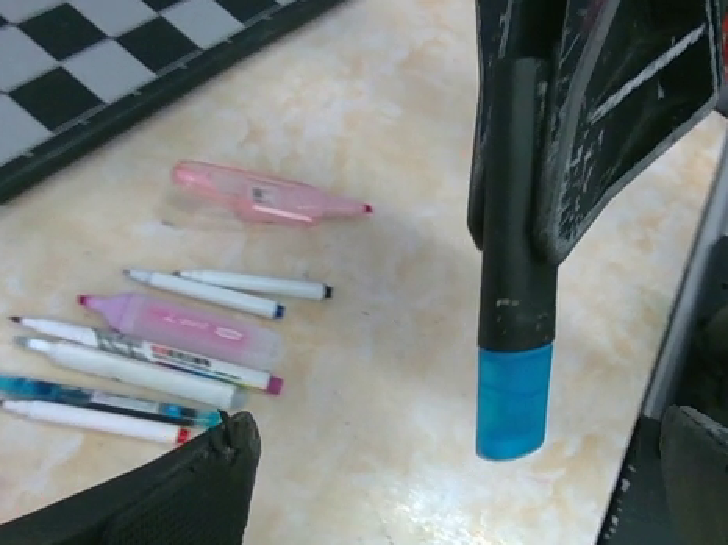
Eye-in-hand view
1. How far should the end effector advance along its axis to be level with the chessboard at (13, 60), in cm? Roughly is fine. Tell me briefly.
About 28 cm along the axis.
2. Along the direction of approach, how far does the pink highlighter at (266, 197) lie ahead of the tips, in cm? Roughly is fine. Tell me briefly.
23 cm or so.
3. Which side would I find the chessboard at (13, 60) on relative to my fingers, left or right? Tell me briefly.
The chessboard at (13, 60)? left.
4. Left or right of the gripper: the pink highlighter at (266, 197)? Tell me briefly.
Should be left.
